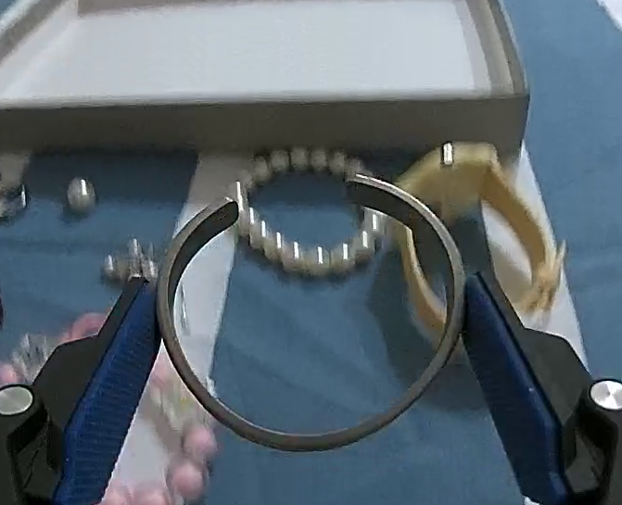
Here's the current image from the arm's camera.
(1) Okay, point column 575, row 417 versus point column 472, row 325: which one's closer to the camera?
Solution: point column 575, row 417
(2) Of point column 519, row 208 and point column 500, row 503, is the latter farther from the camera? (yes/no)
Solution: no
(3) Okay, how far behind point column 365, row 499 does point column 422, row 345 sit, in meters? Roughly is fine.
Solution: 0.03
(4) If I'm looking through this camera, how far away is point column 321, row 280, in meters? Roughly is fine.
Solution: 0.22
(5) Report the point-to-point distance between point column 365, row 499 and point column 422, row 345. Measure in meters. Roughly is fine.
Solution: 0.06
